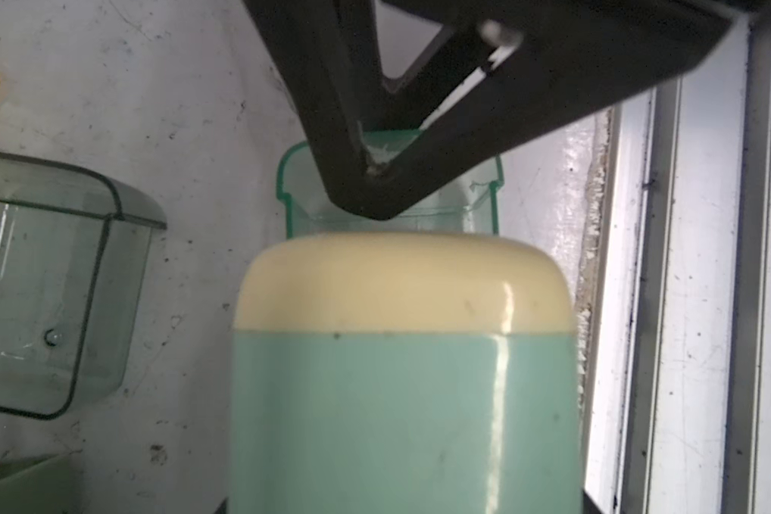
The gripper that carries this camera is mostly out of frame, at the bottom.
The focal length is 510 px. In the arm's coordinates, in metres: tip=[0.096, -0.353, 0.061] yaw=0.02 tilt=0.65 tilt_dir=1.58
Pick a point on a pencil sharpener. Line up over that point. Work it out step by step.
Pencil sharpener: pixel (403, 394)
Going straight down, the gripper lands at: (386, 509)
Offset right in the picture ≈ 0.002 m
Offset up in the picture ≈ 0.024 m
Picture right, in the arm's axes = (cos(yaw), sin(yaw)) = (cos(0.02), sin(0.02)) = (1.000, 0.020)
Picture up, in the arm's axes = (-sin(yaw), cos(yaw)) = (-0.020, 1.000)
Move = offset right × picture right + offset up × picture up = 0.002 × (1.000, 0.020) + 0.024 × (-0.020, 1.000) = (0.002, 0.024) m
Goal = tip + move = (0.096, -0.353) + (0.002, 0.024) = (0.098, -0.329) m
Distance to move = √(0.002² + 0.024²) = 0.024 m
Lined up already (within 0.02 m)? 0.024 ≥ 0.02, so no
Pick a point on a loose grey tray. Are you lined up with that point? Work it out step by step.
Loose grey tray: pixel (10, 299)
Going straight down, the gripper lands at: (386, 509)
Offset right in the picture ≈ -0.107 m
Offset up in the picture ≈ 0.038 m
Picture right, in the arm's axes = (cos(yaw), sin(yaw)) = (cos(0.02), sin(0.02)) = (1.000, 0.020)
Picture up, in the arm's axes = (-sin(yaw), cos(yaw)) = (-0.020, 1.000)
Move = offset right × picture right + offset up × picture up = -0.107 × (1.000, 0.020) + 0.038 × (-0.020, 1.000) = (-0.108, 0.036) m
Goal = tip + move = (0.096, -0.353) + (-0.108, 0.036) = (-0.012, -0.317) m
Distance to move = √((-0.108)² + 0.036²) = 0.114 m
Lined up (within 0.02 m)? 0.114 ≥ 0.02, so no
